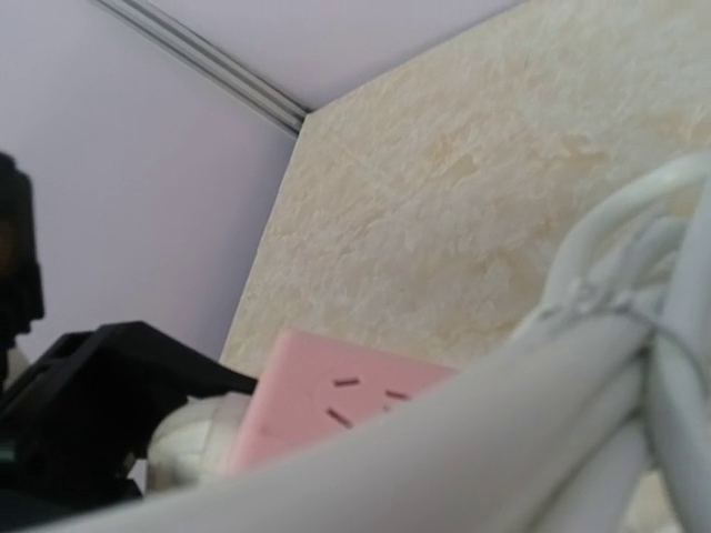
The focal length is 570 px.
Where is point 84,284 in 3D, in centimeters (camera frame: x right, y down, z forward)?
(-31.1, 2.1, 62.8)

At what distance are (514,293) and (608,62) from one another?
0.648 ft

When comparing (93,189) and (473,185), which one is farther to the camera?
(93,189)

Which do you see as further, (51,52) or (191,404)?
(51,52)

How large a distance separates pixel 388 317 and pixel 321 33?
38.4 cm

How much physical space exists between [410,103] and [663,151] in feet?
1.028

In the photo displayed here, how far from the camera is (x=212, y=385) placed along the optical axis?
17.8 cm

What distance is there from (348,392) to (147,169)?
629 mm

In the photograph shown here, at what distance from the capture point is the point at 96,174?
0.651 meters

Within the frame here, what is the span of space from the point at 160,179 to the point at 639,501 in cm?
63.6

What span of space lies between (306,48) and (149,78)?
0.698 feet

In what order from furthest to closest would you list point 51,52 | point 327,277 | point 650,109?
point 51,52
point 327,277
point 650,109

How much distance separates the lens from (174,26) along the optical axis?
0.715m

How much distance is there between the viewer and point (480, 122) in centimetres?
49.2

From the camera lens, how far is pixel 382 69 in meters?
0.692

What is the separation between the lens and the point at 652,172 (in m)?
0.332

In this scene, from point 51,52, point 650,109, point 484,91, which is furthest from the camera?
point 51,52

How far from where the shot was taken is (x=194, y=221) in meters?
0.726

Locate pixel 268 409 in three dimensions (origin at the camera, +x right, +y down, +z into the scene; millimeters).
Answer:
(-19, 34, 131)

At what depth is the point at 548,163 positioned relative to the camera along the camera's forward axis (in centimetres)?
40.8

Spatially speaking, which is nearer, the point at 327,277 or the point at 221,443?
the point at 221,443

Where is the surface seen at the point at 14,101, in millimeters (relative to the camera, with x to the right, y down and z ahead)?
(-396, -195, 596)

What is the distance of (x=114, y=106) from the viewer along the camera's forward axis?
67.5cm
